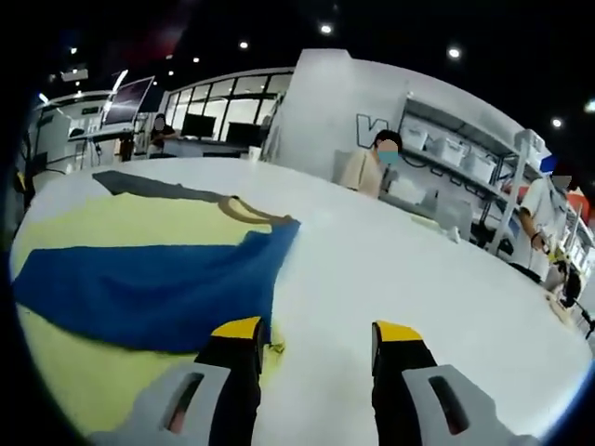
the seated person at x=373, y=168 observed depth ... 1.37 metres.
closer to camera (point x=403, y=197 vs point x=303, y=181) ... Point x=303, y=181.
point x=360, y=144 camera range ... 2.41 metres.
point x=471, y=286 camera range ... 0.29 metres.
point x=281, y=119 → point x=403, y=197 length ... 1.91 metres.
camera-to-point x=281, y=119 distance ... 2.39 metres.
camera range gap point x=337, y=90 over point x=218, y=304 ... 2.08 metres.
